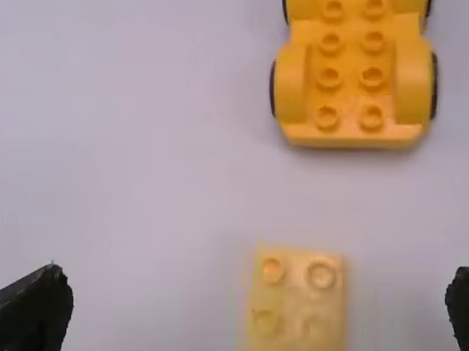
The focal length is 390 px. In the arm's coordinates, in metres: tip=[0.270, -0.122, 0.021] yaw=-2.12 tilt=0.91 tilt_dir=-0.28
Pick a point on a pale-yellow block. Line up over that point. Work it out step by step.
Pale-yellow block: at (295, 329)
Spot straight below the gripper: (294, 295)
Error right in the picture ≈ 0.000 m
Error up in the picture ≈ -0.010 m
Picture right, in the arm's axes = (cos(yaw), sin(yaw)) = (cos(-2.12), sin(-2.12)) = (-0.522, -0.853)
Picture up, in the arm's axes = (-sin(yaw), cos(yaw)) = (0.853, -0.522)
Move = error right * picture right + error up * picture up = 0.000 * (-0.522, -0.853) + (-0.010) * (0.853, -0.522) = (-0.009, 0.005) m
Goal = tip + move = (0.270, -0.122) + (-0.009, 0.005) = (0.261, -0.117) m
Distance to move = sqrt((-0.009)^2 + 0.005^2) = 0.010 m
Lined up before the move (within 0.02 m)? 0.010 < 0.02, so yes
